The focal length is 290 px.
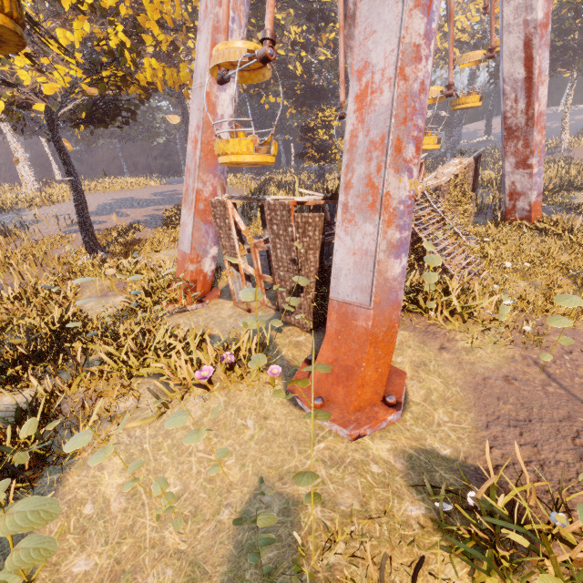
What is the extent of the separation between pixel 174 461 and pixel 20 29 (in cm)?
783

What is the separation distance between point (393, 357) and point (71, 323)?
358 inches

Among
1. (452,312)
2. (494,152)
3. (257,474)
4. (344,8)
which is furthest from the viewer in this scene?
(494,152)

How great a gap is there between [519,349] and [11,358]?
13.6m

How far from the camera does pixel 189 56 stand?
4028 cm

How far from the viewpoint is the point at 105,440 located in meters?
6.07

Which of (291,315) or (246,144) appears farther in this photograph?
(291,315)

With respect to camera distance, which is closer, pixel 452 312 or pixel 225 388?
pixel 225 388

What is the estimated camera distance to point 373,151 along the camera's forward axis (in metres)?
5.61

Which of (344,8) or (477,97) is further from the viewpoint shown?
(477,97)

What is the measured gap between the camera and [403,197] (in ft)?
18.5

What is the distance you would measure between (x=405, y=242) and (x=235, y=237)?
18.8ft

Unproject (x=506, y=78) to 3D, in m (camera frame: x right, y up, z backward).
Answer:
(8.73, 8.66, -11.87)

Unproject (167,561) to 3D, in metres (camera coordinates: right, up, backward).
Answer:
(-1.86, -4.04, -4.36)

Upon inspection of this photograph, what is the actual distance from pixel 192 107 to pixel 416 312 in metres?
10.7

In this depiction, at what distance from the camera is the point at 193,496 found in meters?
5.20

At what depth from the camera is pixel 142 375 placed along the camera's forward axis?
7578 millimetres

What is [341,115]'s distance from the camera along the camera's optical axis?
11781 millimetres

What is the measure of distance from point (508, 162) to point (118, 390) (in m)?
18.0

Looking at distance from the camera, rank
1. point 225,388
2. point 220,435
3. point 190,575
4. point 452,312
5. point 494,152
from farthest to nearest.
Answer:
1. point 494,152
2. point 452,312
3. point 225,388
4. point 220,435
5. point 190,575

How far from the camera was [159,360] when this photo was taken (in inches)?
296

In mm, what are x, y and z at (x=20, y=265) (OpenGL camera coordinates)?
(-14860, 1424, -15984)

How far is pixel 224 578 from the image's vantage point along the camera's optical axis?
3836 millimetres
